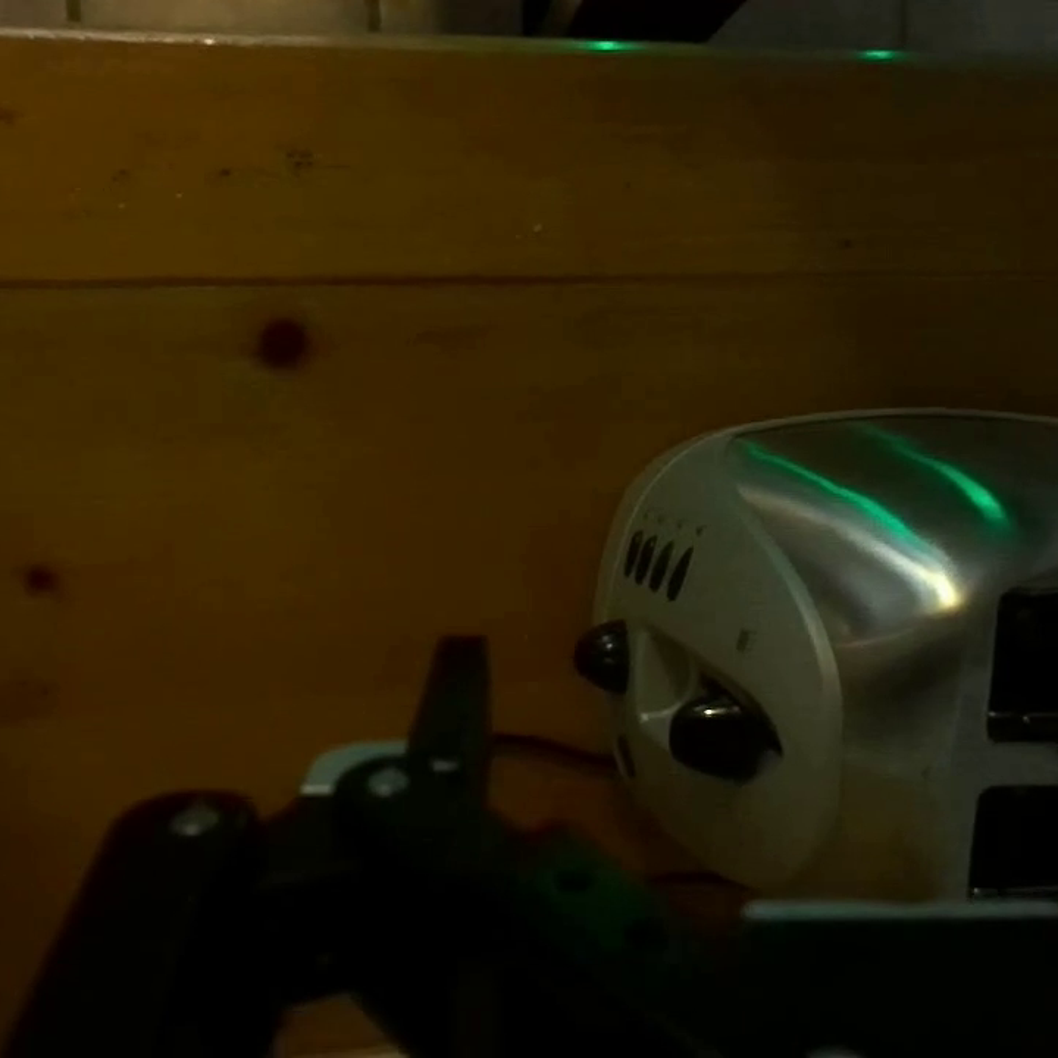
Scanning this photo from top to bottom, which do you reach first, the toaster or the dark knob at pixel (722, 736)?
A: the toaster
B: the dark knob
A
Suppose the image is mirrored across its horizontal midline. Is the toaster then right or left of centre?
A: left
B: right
B
